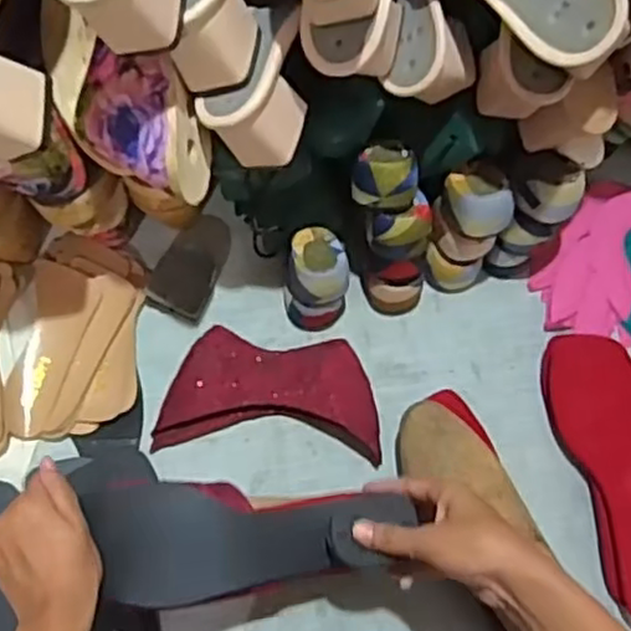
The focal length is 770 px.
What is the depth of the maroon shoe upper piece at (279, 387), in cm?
66.7
